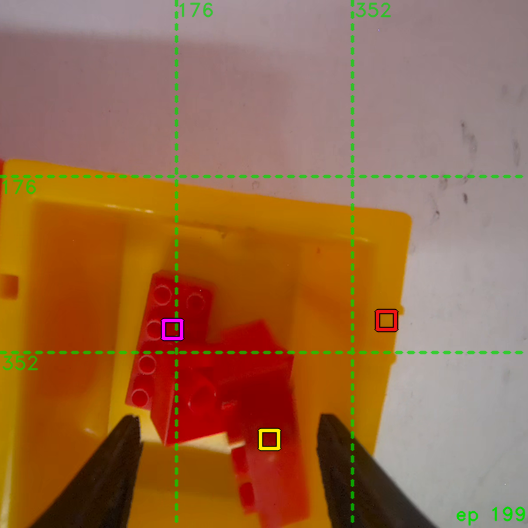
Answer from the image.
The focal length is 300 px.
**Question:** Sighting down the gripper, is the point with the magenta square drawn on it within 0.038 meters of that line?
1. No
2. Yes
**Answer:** 2

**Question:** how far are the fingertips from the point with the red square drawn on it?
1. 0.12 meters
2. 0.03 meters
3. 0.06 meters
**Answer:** 3

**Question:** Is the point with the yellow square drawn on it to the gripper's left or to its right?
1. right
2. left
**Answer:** 1

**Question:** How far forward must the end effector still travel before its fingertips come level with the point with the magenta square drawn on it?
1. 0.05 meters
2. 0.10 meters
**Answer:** 1

